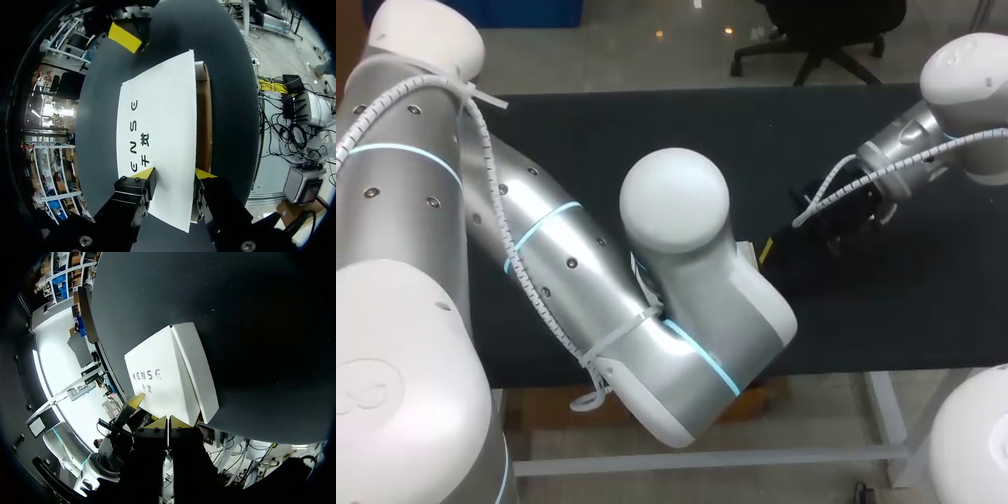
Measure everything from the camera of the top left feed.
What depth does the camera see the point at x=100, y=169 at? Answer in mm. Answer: about 275 mm
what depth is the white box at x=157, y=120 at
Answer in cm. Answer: about 11.8 cm
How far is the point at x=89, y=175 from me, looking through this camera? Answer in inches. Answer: about 12.8 in
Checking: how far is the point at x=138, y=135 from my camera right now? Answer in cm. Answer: about 13.8 cm
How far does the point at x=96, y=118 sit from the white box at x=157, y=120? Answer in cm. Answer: about 29.8 cm
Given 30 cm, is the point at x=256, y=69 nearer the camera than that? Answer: no
